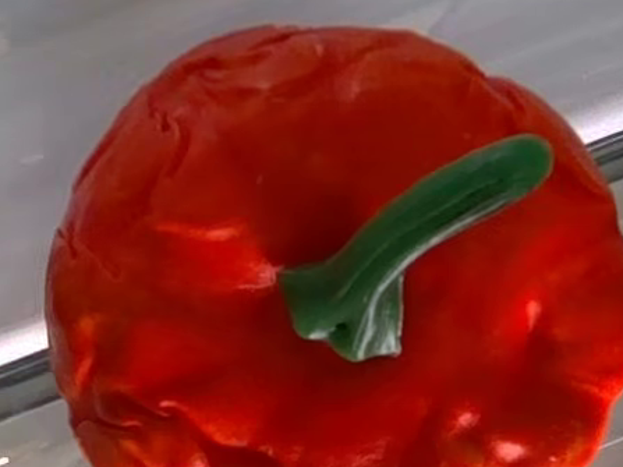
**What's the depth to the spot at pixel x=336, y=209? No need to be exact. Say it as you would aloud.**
four inches

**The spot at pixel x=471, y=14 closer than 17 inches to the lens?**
yes

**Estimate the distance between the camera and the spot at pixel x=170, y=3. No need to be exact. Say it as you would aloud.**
six inches

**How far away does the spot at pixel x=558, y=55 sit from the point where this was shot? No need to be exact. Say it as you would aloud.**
seven inches

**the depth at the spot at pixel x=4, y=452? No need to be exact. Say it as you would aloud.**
eight inches

